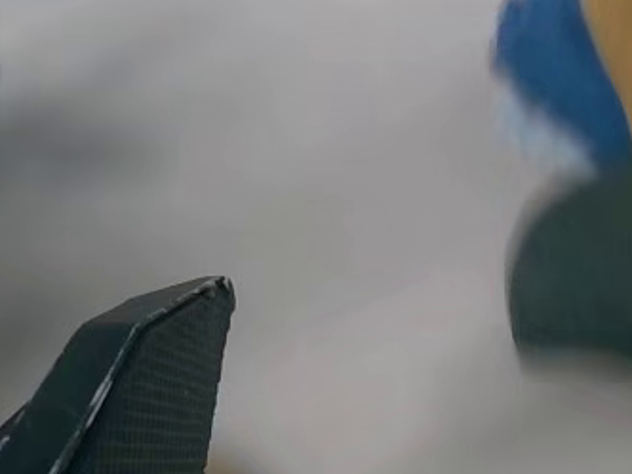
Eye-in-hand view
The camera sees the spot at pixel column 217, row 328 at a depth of 10.1 centimetres.
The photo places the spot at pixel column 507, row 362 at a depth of 19.0 centimetres.
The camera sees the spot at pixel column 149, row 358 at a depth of 7.8 centimetres.
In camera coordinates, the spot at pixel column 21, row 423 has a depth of 6.9 centimetres.
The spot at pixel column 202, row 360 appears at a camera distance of 9.5 centimetres.
